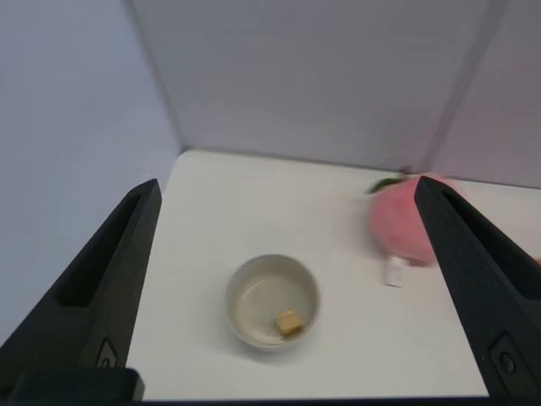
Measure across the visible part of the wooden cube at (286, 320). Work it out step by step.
Physical size ≈ 3.2 cm
Edge pixels: (282, 311), (294, 335)
Size in pixels = √((294 − 282)² + (335 − 311)²) = 27 px
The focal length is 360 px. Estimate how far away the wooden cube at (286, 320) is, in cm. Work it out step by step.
Depth = focal length × physical size ÷ size in pixels = 360 × 3.2 ÷ 27 = 42.7 cm
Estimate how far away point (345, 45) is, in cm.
41.7
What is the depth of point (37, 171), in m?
0.359
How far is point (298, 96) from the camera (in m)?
0.497
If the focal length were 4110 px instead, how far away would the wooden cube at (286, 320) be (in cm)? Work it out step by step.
Depth = focal length × physical size ÷ size in pixels = 4110 × 3.2 ÷ 27 = 487.1 cm
